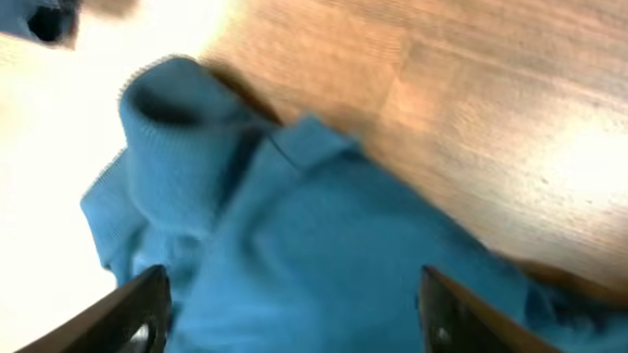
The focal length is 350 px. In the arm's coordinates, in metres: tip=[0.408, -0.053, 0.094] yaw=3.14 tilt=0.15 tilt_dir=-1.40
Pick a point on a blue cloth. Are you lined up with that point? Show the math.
Blue cloth: at (293, 239)
Spot straight below the gripper: (299, 181)
Error right in the picture ≈ -0.003 m
Error up in the picture ≈ -0.029 m
Picture right, in the arm's axes = (cos(yaw), sin(yaw)) = (cos(3.14), sin(3.14)) = (-1.000, 0.002)
Picture up, in the arm's axes = (-sin(yaw), cos(yaw)) = (-0.002, -1.000)
Move = error right × picture right + error up × picture up = -0.003 × (-1.000, 0.002) + (-0.029) × (-0.002, -1.000) = (0.003, 0.029) m
Target = tip + move = (0.408, -0.053) + (0.003, 0.029) = (0.411, -0.024) m
Length of the move = √(0.003² + 0.029²) = 0.029 m
Lined up (within 0.02 m)? 0.029 ≥ 0.02, so no
